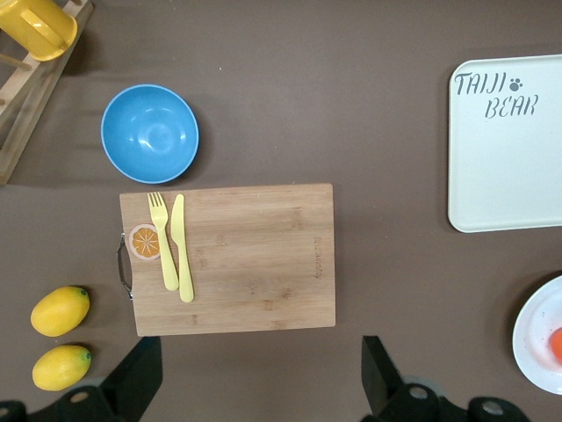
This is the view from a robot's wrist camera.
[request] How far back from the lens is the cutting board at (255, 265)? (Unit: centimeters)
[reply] Depth: 54.4 centimeters.
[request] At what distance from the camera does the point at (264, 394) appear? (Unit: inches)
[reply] 23.3 inches or so.
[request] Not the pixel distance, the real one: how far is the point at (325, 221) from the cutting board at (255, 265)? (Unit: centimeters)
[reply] The distance is about 13.0 centimeters.
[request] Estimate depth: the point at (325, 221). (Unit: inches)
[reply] It's about 21.1 inches away.
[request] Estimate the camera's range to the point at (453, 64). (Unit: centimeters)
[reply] The point at (453, 64) sits about 51.7 centimeters away.
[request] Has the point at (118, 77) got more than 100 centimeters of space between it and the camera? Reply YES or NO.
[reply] NO.
